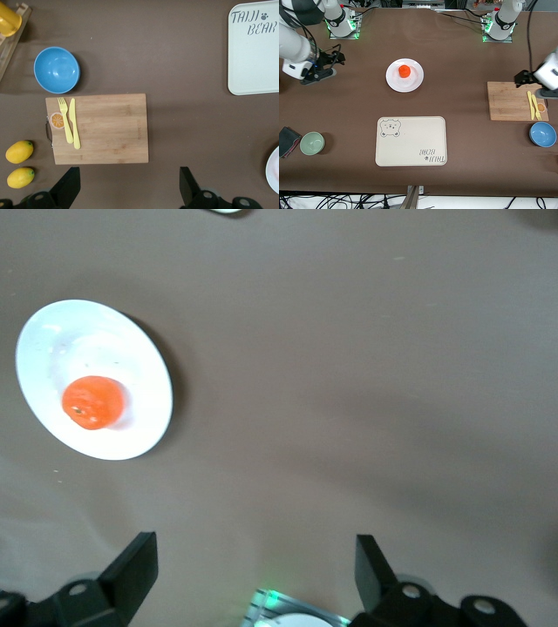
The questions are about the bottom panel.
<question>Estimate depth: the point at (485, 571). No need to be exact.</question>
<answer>Looks like 0.52 metres.</answer>
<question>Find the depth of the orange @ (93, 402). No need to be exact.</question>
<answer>That's 0.44 metres.</answer>
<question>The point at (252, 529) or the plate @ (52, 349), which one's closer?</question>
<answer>The plate @ (52, 349) is nearer.</answer>
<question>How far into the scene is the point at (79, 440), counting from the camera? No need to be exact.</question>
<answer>About 0.50 metres.</answer>
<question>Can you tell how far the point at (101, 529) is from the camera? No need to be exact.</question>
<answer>0.61 metres from the camera.</answer>
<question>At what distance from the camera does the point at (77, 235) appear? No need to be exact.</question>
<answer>Roughly 0.42 metres.</answer>
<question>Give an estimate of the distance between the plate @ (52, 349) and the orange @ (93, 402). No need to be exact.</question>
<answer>The distance is about 0.11 metres.</answer>
